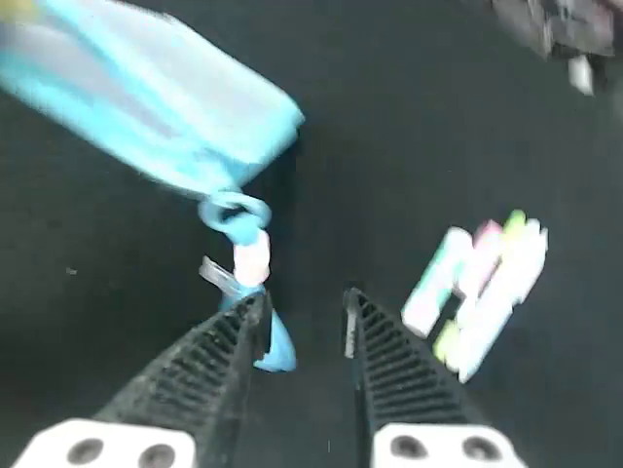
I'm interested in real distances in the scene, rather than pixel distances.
Euclidean the point at (x=456, y=318)–the point at (x=82, y=377)	0.260 m
depth reading for the point at (x=378, y=41)	0.374 m
camera range to the point at (x=131, y=177)	0.305 m
range to the point at (x=82, y=377)	0.274 m
